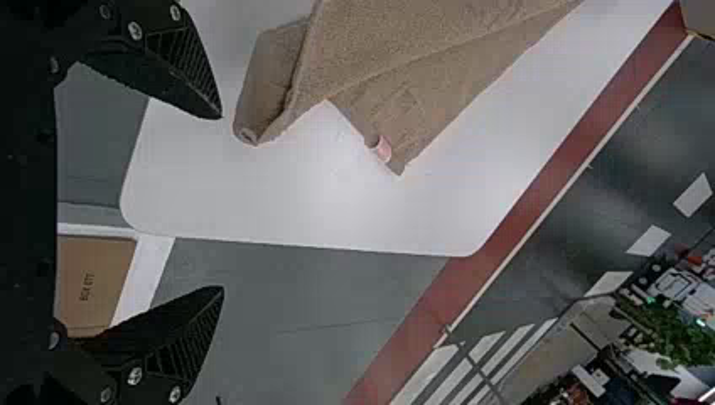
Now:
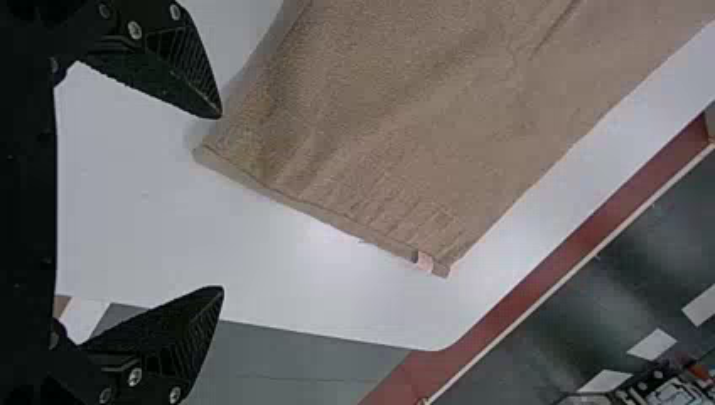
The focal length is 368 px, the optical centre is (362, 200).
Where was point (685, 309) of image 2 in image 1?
[676, 203]
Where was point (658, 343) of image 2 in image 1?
[653, 239]
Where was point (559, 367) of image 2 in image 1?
[565, 276]
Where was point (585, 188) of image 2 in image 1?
[573, 91]
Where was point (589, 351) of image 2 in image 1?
[591, 257]
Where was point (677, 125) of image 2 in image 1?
[646, 21]
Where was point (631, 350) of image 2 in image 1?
[630, 249]
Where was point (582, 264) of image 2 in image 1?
[576, 177]
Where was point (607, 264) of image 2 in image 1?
[599, 170]
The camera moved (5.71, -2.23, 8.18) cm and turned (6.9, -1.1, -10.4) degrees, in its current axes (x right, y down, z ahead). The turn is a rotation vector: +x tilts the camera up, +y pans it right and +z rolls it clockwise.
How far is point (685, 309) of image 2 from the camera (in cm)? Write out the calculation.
In image 1: (676, 203)
Lens distortion: small
Corrected for the turn = (676, 203) rotated by (-6.9, 1.1, 10.4) degrees = (684, 307)
Shift in y = 307 − 309 = -2 px, too small to triangulate
Depth by eye ≈ 519.6 cm
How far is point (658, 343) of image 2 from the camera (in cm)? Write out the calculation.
In image 1: (653, 239)
Lens distortion: small
Corrected for the turn = (653, 239) rotated by (-6.9, 1.1, 10.4) degrees = (657, 341)
Shift in y = 341 − 343 = -2 px, too small to triangulate
Depth by eye ≈ 593.3 cm
